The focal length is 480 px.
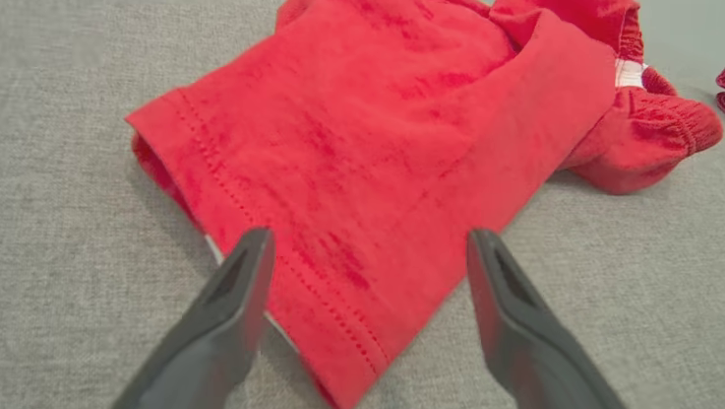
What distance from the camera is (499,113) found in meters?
0.167

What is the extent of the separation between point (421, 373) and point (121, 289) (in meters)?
0.083

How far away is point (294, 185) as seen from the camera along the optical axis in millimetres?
143

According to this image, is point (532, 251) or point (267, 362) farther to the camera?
point (532, 251)

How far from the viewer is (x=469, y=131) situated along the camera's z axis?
6.28 inches

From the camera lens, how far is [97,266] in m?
0.123

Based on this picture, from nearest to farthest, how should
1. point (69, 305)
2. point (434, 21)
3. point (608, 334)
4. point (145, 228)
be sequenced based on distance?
point (69, 305) < point (145, 228) < point (608, 334) < point (434, 21)

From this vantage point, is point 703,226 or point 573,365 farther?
point 703,226

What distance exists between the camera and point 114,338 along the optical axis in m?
0.113

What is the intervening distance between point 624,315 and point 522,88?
9.1 cm

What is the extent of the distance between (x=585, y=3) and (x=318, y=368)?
0.223 m

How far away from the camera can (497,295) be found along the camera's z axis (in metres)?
0.089

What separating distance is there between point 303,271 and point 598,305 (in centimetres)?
11.2

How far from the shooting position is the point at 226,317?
8.2cm

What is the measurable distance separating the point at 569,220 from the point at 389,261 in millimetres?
102

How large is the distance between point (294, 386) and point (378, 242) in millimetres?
45

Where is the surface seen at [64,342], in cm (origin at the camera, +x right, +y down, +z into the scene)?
(-6.9, 3.2, 10.9)

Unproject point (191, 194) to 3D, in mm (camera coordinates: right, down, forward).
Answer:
(-47, -2, 135)

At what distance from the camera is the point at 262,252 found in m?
0.100

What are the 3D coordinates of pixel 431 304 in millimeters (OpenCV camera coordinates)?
(20, 29, 140)

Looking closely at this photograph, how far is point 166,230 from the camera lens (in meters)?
0.137

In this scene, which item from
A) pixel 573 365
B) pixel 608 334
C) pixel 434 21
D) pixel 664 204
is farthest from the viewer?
pixel 664 204

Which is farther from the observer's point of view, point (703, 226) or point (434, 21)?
point (703, 226)
